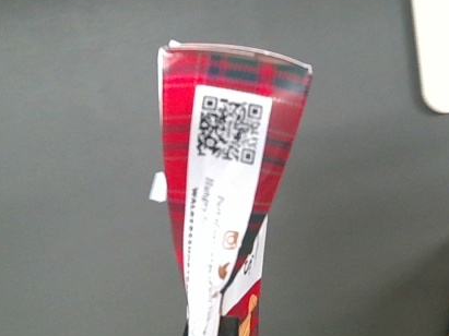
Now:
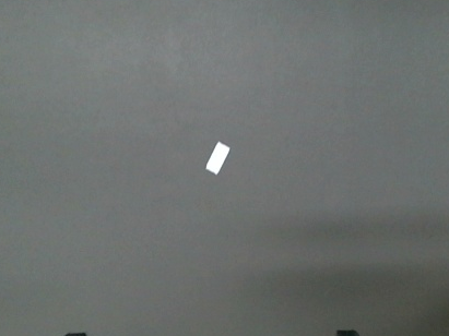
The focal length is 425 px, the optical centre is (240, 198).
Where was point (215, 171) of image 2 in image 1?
[159, 200]
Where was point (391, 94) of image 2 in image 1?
[313, 99]
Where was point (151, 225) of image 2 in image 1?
[109, 260]
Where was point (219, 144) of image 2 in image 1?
[158, 174]
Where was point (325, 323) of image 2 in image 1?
[290, 318]
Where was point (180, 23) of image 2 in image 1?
[97, 63]
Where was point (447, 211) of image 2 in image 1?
[382, 197]
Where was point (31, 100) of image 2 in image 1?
out of view
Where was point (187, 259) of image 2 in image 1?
[150, 285]
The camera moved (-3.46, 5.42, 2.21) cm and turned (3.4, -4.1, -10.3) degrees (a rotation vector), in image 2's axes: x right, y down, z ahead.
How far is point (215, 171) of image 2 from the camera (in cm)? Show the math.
Same point in image 1: (159, 200)
Lens distortion: small
Corrected for the turn = (159, 200) rotated by (-3.4, 4.1, 10.3) degrees = (189, 213)
Parallax in y = 213 - 171 = 42 px
Pixels from centre = 213 - 198 = 15 px
Depth = (focal length * move down - pixels from centre * move ahead) / parallax = (425 * 5.42 - 15 * 2.21) / 42 = (2303.5 - 33.15) / 42 = 2270.35 / 42 = 54.1 cm
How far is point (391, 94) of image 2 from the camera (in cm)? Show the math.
Same point in image 1: (313, 99)
Lens distortion: small
Corrected for the turn = (313, 99) rotated by (-3.4, 4.1, 10.3) degrees = (358, 141)
Parallax in y = 141 - 94 = 47 px
Pixels from centre = 141 - 198 = -57 px
Depth = (focal length * move down - pixels from centre * move ahead) / parallax = (425 * 5.42 - (-57) * 2.21) / 47 = (2303.5 - (-125.97)) / 47 = 2429.47 / 47 = 51.7 cm
